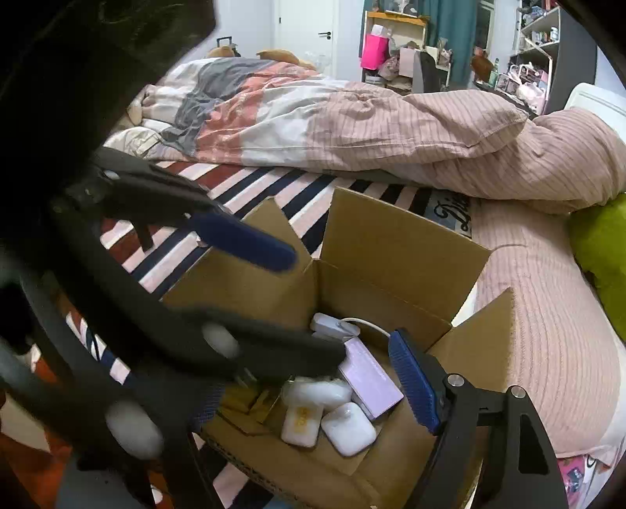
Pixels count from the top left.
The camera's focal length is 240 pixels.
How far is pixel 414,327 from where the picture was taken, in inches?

7.9 in

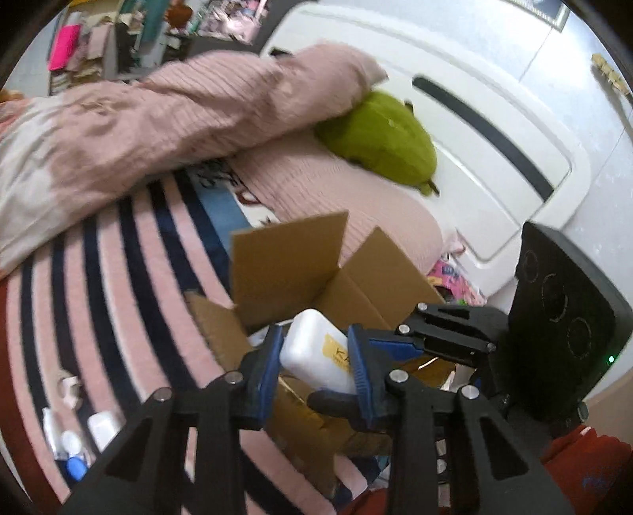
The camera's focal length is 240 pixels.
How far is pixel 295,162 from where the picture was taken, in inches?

18.6 in

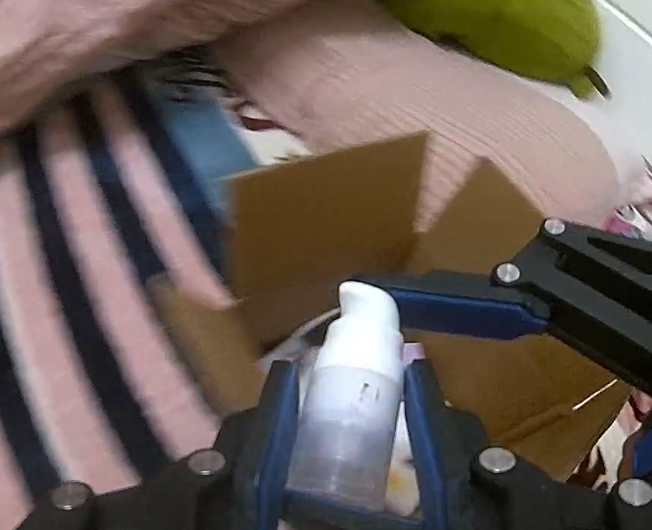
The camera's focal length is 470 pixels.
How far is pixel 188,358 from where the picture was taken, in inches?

12.4 in

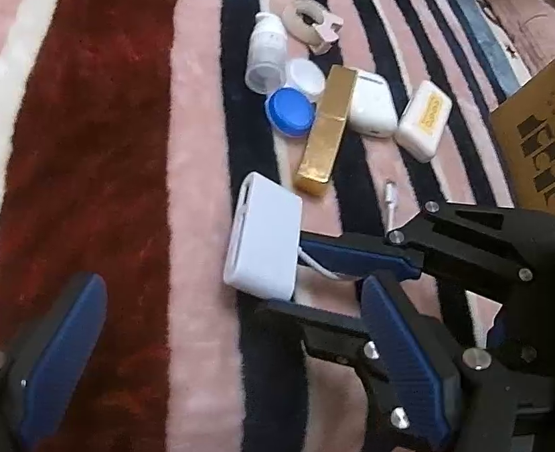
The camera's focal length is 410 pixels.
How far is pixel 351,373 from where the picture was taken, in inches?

7.7 in

